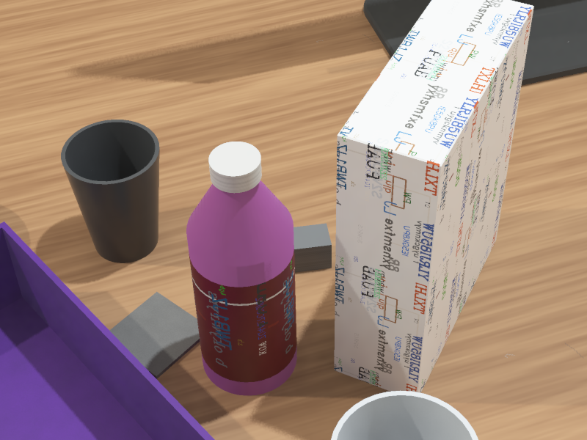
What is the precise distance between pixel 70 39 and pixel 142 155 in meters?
0.268

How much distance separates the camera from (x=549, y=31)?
3.281 ft

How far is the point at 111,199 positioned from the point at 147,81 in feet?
0.792

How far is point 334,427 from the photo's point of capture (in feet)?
2.334

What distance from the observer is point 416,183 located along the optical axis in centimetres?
59.2

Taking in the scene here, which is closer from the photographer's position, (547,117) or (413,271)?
(413,271)

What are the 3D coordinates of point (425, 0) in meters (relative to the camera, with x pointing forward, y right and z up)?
(1.040, 0.126, 0.210)

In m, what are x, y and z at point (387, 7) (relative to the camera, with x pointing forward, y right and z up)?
(1.032, 0.089, 0.201)

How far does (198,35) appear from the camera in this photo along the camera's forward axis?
1.023m

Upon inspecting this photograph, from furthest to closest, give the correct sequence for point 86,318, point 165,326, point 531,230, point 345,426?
point 531,230 → point 165,326 → point 86,318 → point 345,426

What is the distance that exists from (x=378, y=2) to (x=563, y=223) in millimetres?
316

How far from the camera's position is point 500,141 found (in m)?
0.716

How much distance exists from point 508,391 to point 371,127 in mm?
234

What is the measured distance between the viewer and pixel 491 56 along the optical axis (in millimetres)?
642

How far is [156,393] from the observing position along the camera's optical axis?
64.7cm

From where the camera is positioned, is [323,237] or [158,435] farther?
[323,237]

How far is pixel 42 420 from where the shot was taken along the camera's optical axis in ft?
2.348
